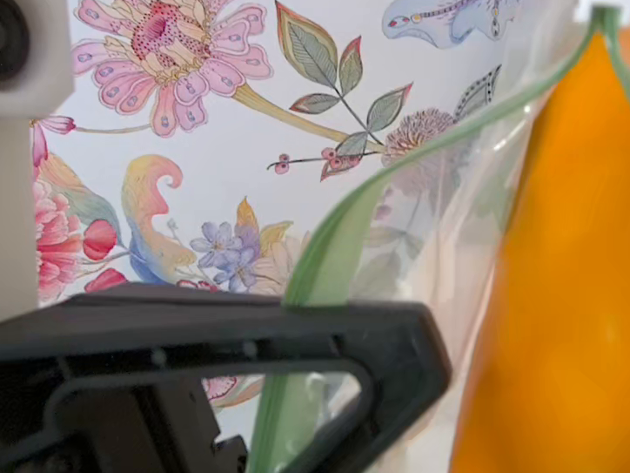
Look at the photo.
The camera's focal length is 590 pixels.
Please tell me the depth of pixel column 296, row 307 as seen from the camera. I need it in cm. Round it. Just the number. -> 11
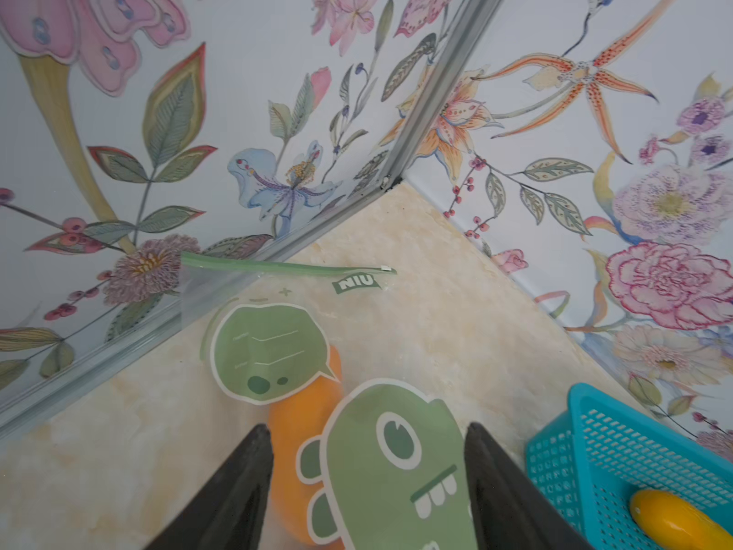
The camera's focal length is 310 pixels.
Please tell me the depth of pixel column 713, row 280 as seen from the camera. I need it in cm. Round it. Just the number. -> 41
